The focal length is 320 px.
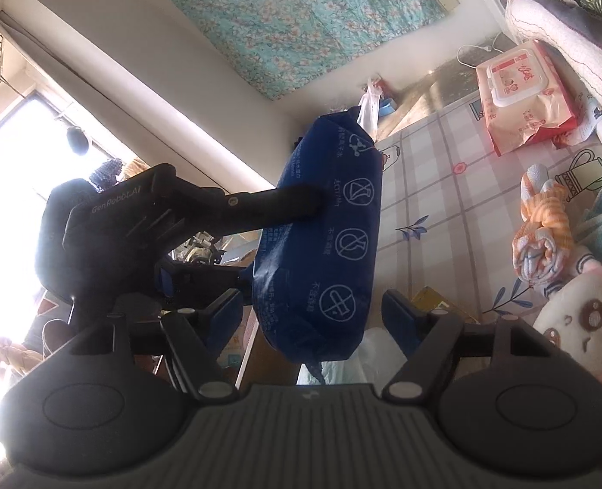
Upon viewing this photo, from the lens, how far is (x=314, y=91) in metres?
1.821

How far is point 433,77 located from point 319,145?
1759 mm

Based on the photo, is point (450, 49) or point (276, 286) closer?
point (276, 286)

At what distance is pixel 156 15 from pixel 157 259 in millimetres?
2078

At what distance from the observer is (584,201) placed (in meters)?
0.218

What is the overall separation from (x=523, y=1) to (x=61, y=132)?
10.944 ft

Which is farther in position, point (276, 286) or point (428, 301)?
point (428, 301)

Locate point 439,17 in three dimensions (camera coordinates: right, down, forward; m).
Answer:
(0.706, -1.147, 1.239)

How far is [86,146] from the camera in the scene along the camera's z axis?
6.642ft

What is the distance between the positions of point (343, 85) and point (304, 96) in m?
0.257

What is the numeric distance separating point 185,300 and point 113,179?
2.447 m

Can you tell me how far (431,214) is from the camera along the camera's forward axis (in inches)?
15.26

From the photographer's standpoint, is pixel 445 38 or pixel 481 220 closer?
pixel 481 220

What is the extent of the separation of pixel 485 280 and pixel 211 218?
264mm

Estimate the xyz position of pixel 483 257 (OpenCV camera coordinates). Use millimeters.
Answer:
(186, 16, 294)

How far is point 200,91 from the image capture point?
1.586 m

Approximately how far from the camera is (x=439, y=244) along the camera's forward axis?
352mm

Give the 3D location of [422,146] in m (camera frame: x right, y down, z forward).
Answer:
(0.193, -0.154, 0.471)

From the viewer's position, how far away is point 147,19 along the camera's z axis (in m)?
1.417

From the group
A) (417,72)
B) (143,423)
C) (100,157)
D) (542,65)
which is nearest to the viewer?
(143,423)

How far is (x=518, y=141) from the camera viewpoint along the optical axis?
292 mm

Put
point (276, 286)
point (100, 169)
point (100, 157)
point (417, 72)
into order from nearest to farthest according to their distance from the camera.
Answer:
point (276, 286)
point (417, 72)
point (100, 169)
point (100, 157)

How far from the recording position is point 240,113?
5.740 ft
